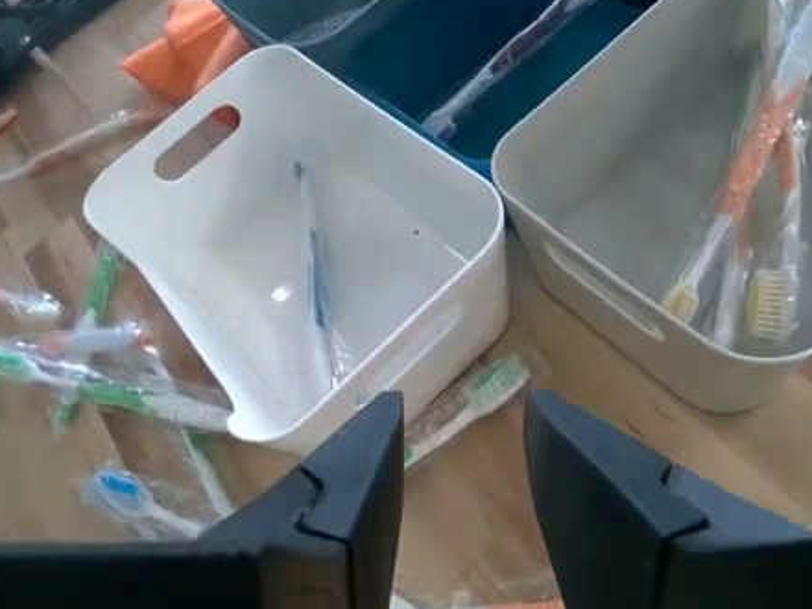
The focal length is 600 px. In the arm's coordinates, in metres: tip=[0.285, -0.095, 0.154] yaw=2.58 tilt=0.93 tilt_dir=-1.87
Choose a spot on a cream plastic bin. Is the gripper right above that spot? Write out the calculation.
Cream plastic bin: pixel (209, 227)
Going straight down, the gripper lands at: (570, 543)
Offset right in the image ≈ -0.191 m
Offset up in the image ≈ 0.185 m
Image right, in the arm's axes = (cos(yaw), sin(yaw)) = (cos(2.58), sin(2.58)) = (-0.846, 0.533)
Image up, in the arm's axes = (-sin(yaw), cos(yaw)) = (-0.533, -0.846)
Move = offset right × image right + offset up × image up = -0.191 × (-0.846, 0.533) + 0.185 × (-0.533, -0.846) = (0.063, -0.258) m
New position = tip + move = (0.285, -0.095) + (0.063, -0.258) = (0.348, -0.353) m
Distance to move = √(0.063² + (-0.258)²) = 0.266 m
Lined up (within 0.02 m)? 0.266 ≥ 0.02, so no
